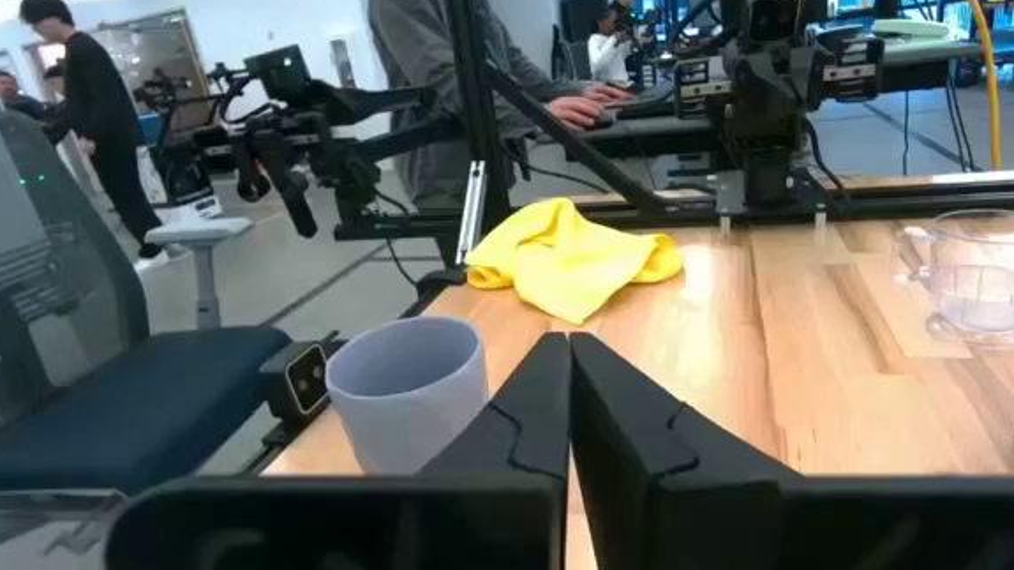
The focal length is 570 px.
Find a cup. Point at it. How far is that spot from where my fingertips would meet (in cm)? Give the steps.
Where the fingertips would meet: pixel (576, 353), depth ≈ 10.9 cm
Cup: pixel (420, 394), depth ≈ 27.5 cm
Forward = object depth − fingertip depth = 27.5 − 10.9 = 16.6 cm
Right of the fingertips ≈ -5.9 cm
Down from the fingertips ≈ 4.8 cm
Total distance = √(forward² + right² + down²) = √(16.6² + (-5.9)² + 4.8²) = 18.3 cm
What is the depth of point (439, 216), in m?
0.888
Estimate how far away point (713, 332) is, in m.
0.483
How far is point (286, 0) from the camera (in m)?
4.452
